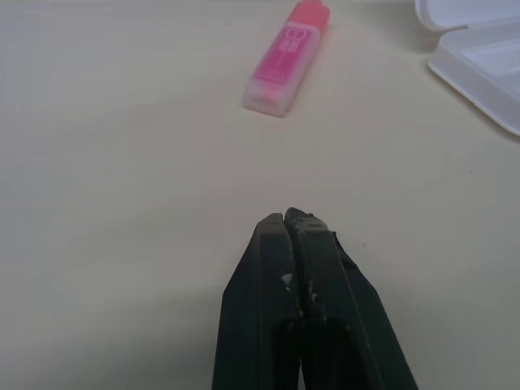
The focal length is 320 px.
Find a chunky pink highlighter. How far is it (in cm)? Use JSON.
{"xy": [273, 84], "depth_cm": 15.7}
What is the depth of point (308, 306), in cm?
6.0
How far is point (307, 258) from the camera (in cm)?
6.7
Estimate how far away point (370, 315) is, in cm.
6.0
